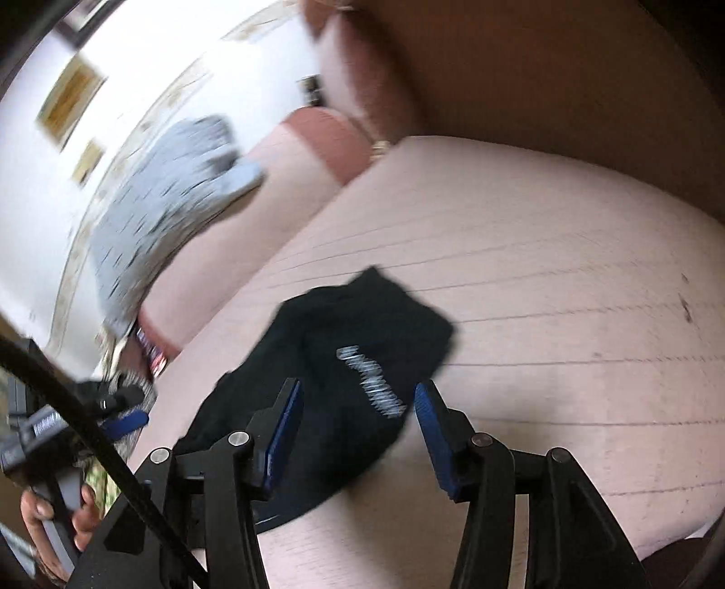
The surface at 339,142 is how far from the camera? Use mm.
543mm
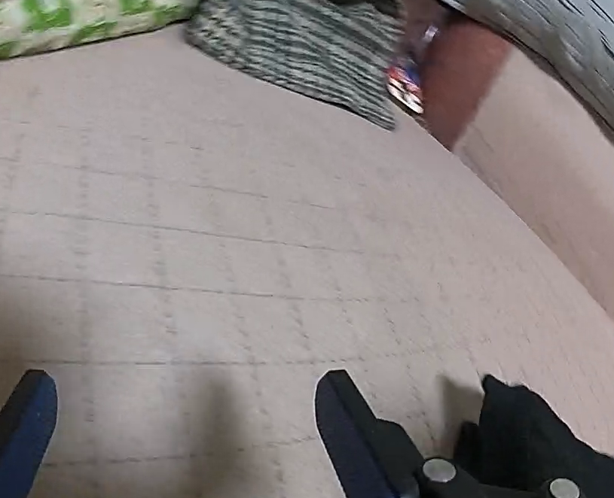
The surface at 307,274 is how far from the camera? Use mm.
251mm
